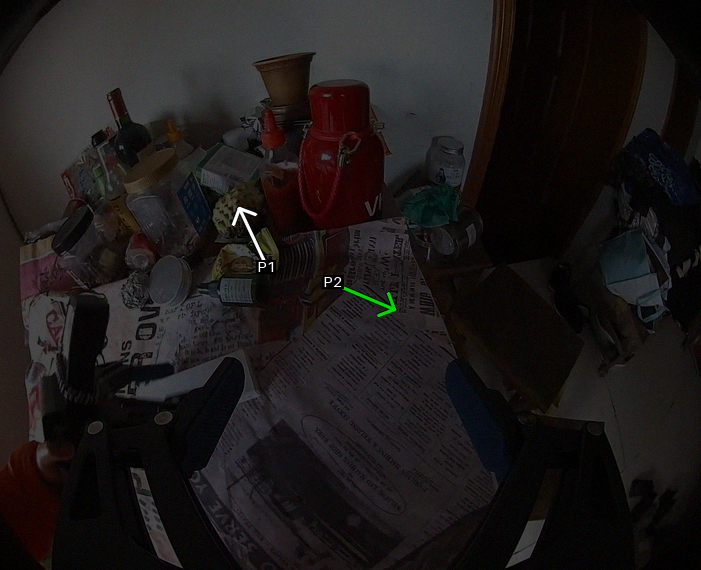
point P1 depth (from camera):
322 mm.
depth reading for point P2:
286 mm.
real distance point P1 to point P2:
232 mm.
